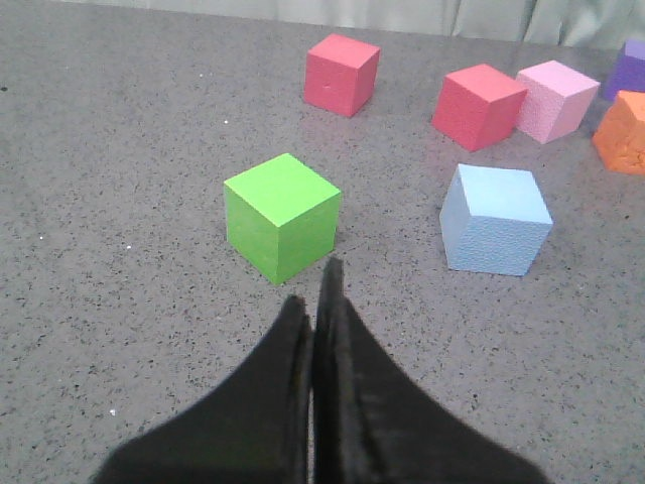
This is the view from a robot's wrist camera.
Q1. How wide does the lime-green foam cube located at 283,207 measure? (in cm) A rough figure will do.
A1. 9

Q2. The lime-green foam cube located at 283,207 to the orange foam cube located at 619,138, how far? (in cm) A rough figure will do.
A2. 37

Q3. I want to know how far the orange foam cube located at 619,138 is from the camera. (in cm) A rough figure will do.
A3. 50

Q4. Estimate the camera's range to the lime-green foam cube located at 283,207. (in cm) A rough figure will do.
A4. 33

